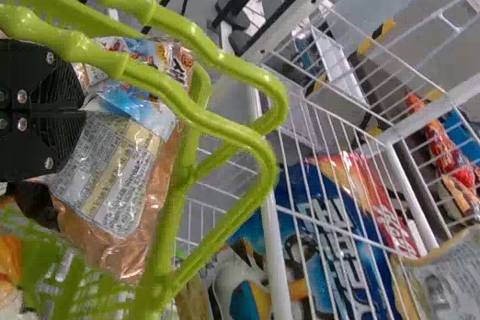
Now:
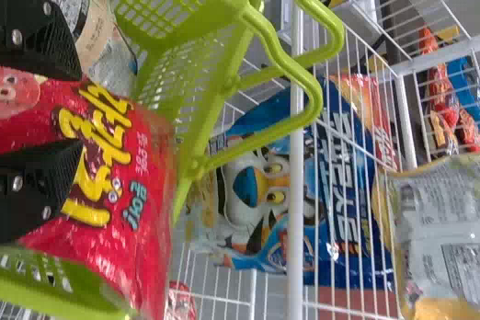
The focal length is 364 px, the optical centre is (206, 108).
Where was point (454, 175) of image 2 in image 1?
out of view
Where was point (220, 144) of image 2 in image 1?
[209, 259]
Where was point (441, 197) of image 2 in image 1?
[476, 283]
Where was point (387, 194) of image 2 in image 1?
[411, 290]
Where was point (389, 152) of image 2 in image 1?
[400, 234]
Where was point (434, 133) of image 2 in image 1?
[454, 199]
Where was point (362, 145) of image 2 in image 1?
[362, 233]
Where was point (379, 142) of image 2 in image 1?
[384, 224]
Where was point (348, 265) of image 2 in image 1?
out of view
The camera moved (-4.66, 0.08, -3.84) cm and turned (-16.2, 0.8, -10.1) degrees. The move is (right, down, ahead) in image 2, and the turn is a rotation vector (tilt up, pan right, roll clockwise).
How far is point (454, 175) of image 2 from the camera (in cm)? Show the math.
Match in image 1: out of view, so can't triangulate
Depth ~ 37.4 cm
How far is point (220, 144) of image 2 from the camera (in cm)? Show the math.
Match in image 1: (209, 259)
Lens distortion: small
Without the rotation = (209, 259) rotated by (16.2, -0.8, 10.1) degrees = (188, 147)
Parallax in x = 188 - 220 = -32 px
Pixels from centre = 188 - 206 = -18 px
Depth = (focal length * move right - pixels from centre * move ahead) / parallax = (364 * (-4.66) - (-18) * (-3.84)) / (-32) = (-1696.24 - 69.12) / (-32) = -1765.36 / (-32) = 55.2 cm
